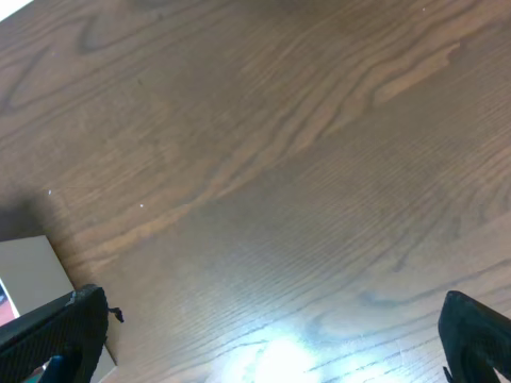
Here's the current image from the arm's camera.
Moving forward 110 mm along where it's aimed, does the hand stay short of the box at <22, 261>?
yes

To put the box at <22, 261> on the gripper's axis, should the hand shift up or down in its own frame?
down

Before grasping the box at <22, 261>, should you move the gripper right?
no

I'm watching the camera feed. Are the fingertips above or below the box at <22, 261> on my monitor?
below

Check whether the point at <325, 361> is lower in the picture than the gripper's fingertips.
yes

